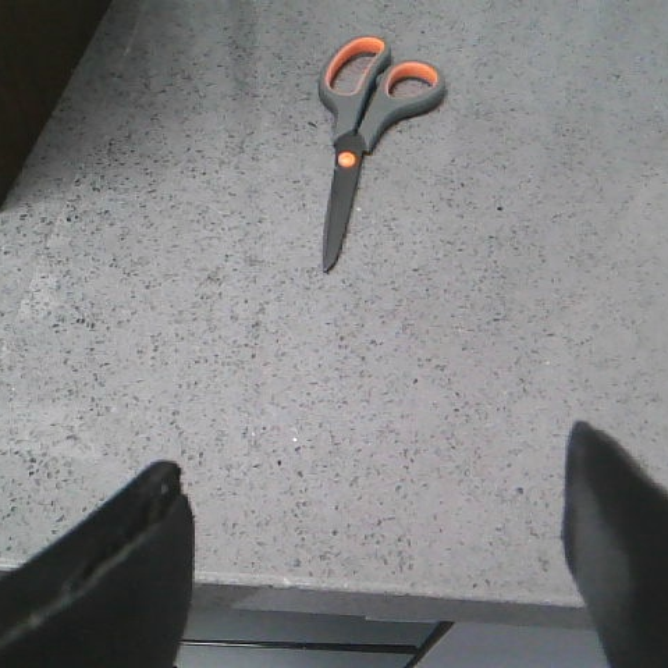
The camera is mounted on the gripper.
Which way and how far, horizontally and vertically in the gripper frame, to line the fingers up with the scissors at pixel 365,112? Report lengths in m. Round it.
0.01 meters left, 0.04 meters up
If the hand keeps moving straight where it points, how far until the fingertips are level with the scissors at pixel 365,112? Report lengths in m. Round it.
~0.35 meters
